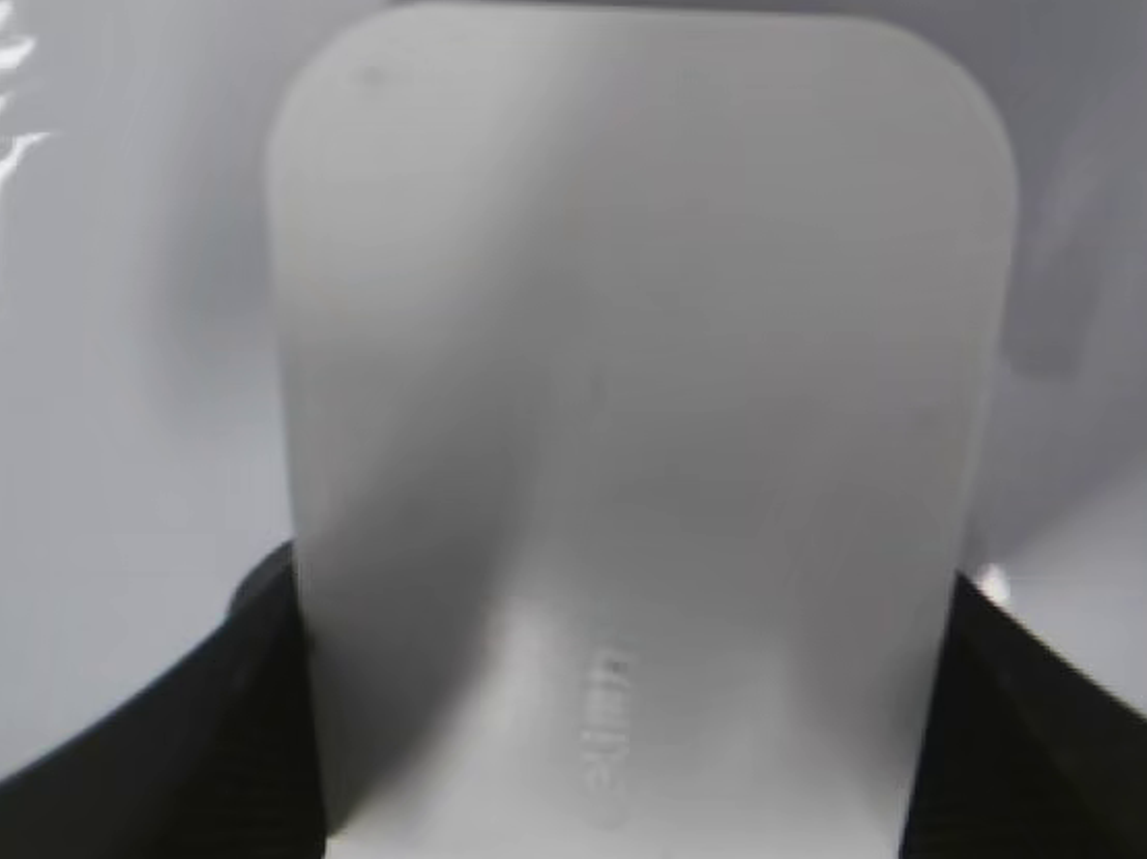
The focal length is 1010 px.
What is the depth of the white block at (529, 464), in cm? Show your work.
Real size: about 6.5 cm
Edges: (290, 464), (972, 464)
Size in pixels = 972 - 290 = 682 px
Depth = focal length * real size / size in pixels = 1010 * 6.5 / 682 = 9.6 cm
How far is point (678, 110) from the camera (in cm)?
8.6
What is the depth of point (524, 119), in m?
0.087
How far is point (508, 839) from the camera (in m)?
0.111
